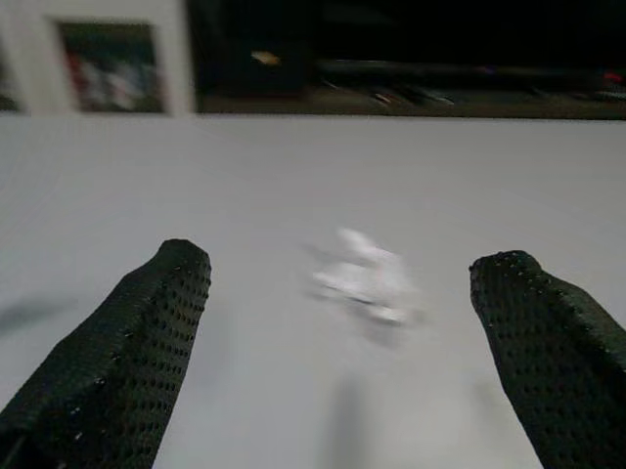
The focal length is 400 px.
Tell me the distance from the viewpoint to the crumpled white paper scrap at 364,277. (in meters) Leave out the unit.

0.28

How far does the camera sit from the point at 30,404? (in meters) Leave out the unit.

0.05

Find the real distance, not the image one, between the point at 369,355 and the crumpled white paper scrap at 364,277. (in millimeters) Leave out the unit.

60

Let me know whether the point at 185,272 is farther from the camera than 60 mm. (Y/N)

Y.

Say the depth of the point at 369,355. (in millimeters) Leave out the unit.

241

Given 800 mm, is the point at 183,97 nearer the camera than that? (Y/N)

N.

